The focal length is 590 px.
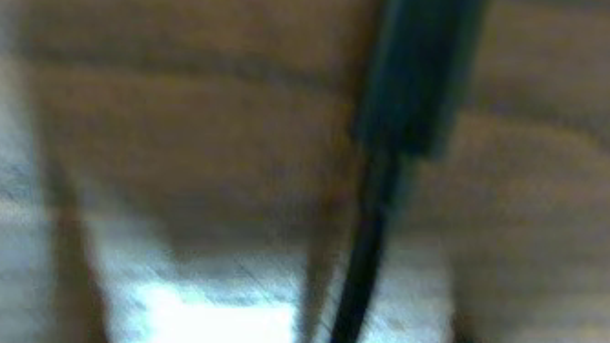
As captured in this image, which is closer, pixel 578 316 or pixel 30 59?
pixel 30 59

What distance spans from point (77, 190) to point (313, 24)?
1.53 inches

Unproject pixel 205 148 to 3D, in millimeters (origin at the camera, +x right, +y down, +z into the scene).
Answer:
(-14, -3, 80)

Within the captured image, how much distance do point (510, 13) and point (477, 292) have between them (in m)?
0.04

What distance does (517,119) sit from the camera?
0.08 meters

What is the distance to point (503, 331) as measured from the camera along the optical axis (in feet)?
0.31

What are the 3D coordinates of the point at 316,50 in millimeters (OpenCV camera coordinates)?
(1, -15, 76)

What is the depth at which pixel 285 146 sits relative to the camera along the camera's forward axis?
0.08 m

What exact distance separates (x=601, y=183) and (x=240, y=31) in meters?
0.06

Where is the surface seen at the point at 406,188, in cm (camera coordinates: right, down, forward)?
(1.4, 0.2, 8.3)

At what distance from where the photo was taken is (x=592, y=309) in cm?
9.4

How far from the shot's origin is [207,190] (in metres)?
0.08

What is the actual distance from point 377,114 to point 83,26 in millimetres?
39

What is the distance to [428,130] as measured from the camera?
0.257 feet

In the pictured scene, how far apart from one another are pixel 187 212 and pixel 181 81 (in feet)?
0.06

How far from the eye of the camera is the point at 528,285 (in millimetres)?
92

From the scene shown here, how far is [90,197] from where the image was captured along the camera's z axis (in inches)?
3.16

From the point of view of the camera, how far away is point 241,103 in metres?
0.08

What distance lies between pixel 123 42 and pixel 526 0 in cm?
5.1
